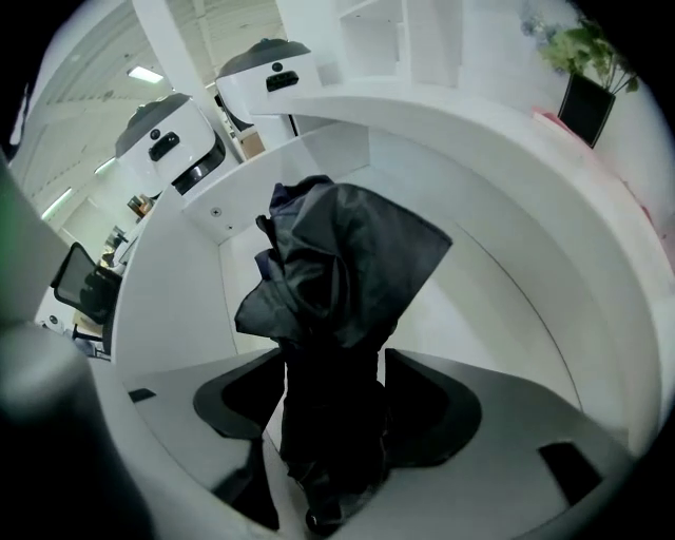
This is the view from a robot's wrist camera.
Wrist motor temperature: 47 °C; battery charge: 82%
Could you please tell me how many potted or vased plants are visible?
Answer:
One
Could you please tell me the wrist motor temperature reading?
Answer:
47 °C
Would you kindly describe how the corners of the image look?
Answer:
The corners are dark, as the wide-angle view is surrounded by a black vignette.
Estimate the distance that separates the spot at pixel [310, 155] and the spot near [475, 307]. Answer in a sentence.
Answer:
The estimated distance from the spot near [475, 307] to the spot at pixel [310, 155] is 28.6 centimetres.
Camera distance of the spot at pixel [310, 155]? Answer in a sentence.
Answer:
From the viewpoint of this photo, the spot at pixel [310, 155] is 20.1 centimetres away.
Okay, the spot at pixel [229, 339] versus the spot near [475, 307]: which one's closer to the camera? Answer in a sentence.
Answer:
Between the spot at pixel [229, 339] and the spot near [475, 307], the one closer to the camera is the spot near [475, 307].
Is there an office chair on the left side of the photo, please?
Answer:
Yes
